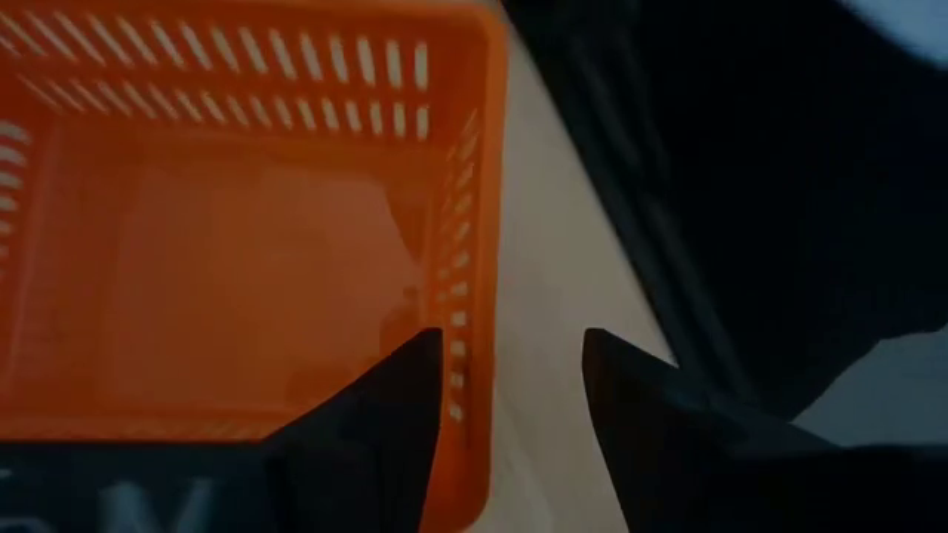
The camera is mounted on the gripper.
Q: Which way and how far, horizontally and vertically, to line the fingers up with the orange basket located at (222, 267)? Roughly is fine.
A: Left: 95mm and up: 2mm.
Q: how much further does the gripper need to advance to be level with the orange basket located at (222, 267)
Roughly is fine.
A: 53mm.
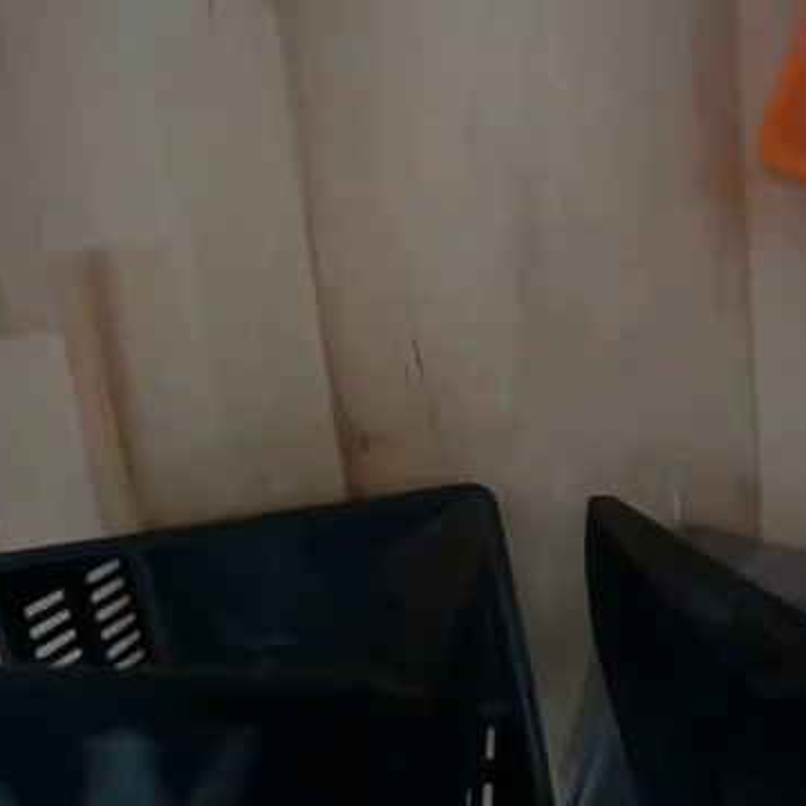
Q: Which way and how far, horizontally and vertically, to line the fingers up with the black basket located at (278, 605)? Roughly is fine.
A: Left: 84mm and down: 100mm.
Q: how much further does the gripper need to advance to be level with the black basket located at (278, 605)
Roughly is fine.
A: 124mm.
